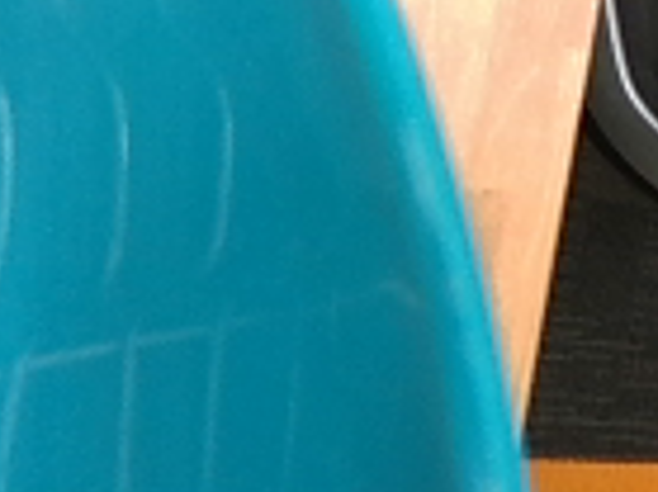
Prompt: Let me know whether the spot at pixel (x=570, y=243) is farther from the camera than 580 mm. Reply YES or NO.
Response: YES

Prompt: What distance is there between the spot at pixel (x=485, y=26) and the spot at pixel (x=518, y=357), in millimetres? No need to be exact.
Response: 100

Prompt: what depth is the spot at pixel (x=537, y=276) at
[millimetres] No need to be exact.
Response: 430

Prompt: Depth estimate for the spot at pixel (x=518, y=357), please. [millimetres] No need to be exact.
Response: 431

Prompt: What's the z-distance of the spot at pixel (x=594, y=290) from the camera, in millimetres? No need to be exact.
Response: 1430

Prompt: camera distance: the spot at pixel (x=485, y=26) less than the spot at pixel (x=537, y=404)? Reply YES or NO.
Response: YES

